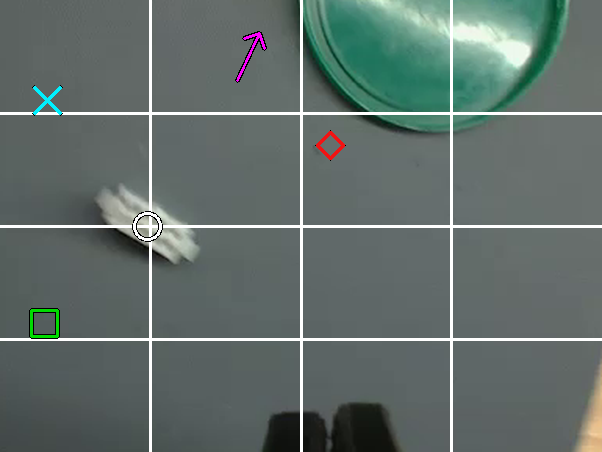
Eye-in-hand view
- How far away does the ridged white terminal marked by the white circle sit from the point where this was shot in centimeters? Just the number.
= 27.5
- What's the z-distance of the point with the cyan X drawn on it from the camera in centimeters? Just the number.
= 28.9
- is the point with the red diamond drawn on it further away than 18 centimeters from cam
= Yep
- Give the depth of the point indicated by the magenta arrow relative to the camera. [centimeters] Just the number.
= 29.9
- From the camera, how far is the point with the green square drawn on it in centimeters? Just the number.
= 29.0
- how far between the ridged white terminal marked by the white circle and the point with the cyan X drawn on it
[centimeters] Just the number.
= 5.2
